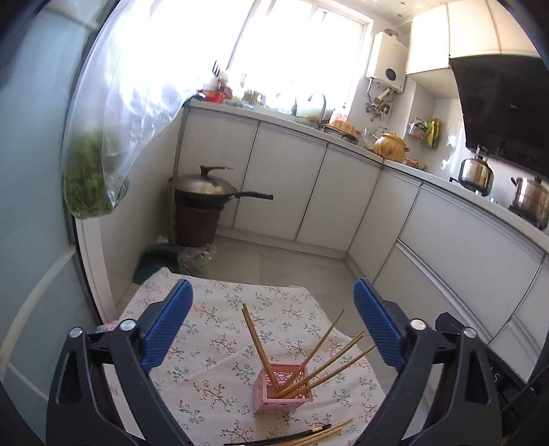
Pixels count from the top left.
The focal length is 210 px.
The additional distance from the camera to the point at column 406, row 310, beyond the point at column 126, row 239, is 13.0 centimetres.
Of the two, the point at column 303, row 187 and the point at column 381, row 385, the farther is the point at column 303, row 187.
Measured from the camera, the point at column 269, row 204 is 123.5 centimetres away.
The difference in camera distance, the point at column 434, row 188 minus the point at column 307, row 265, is -54.5 centimetres.
